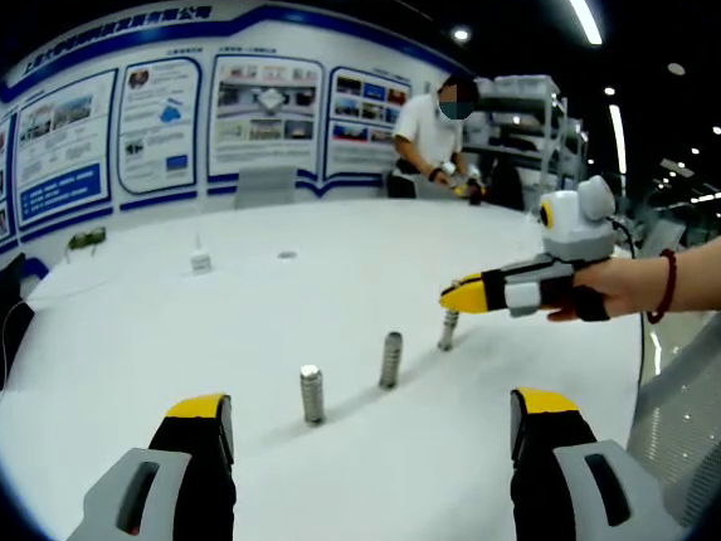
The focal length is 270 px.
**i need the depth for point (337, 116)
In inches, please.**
It's about 83.5 in away.

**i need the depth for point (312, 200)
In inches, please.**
It's about 92.1 in away.

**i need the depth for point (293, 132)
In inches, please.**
It's about 77.9 in away.

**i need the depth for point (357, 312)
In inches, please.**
It's about 13.5 in away.

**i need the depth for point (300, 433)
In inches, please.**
It's about 6.9 in away.

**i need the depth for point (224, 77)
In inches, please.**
It's about 57.1 in away.

